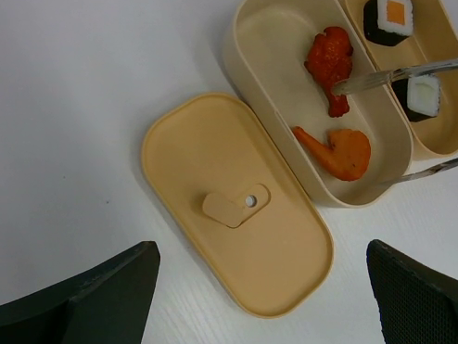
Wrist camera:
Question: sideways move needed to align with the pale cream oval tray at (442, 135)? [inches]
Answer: 7.4 inches to the right

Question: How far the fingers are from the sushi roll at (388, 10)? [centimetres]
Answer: 29.2 centimetres

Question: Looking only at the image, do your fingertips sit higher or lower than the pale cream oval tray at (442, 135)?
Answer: lower

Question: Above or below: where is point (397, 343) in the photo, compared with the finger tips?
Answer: below

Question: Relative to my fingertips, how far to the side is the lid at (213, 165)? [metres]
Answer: 0.037 metres to the left

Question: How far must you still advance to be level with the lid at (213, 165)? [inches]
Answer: 5.0 inches

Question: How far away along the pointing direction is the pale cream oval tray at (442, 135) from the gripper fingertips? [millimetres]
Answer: 210 millimetres

